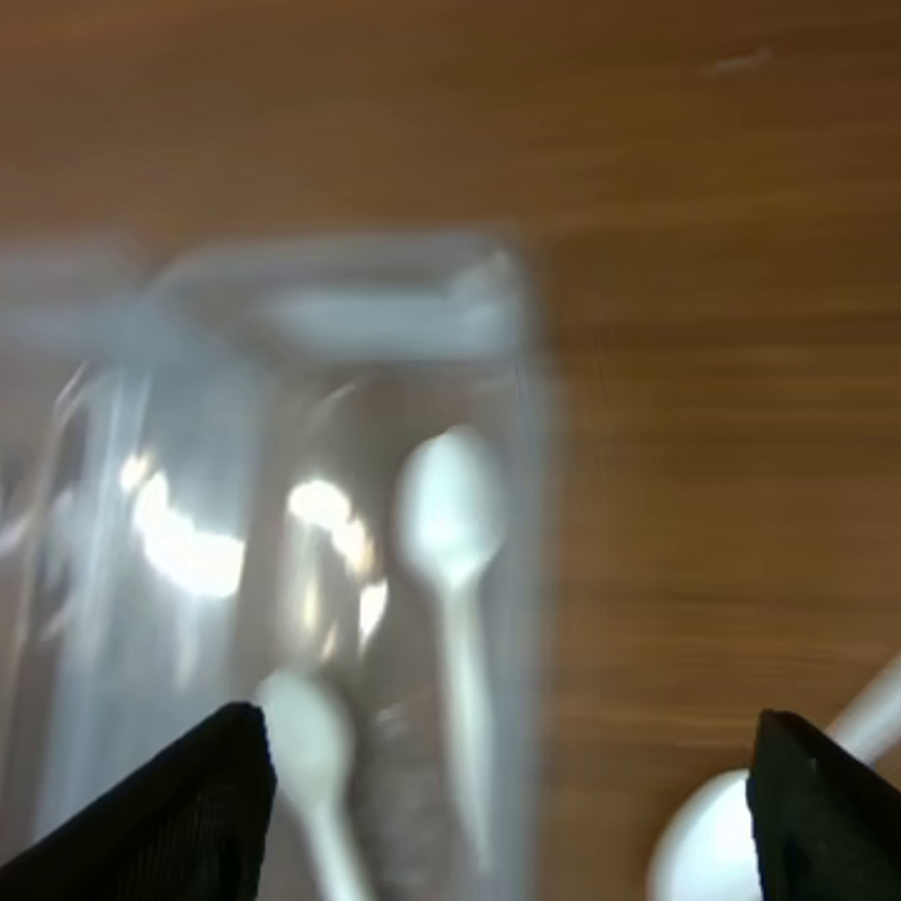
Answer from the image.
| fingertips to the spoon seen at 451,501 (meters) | 0.235 |
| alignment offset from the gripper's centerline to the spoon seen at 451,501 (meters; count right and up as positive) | -0.024, -0.085 |
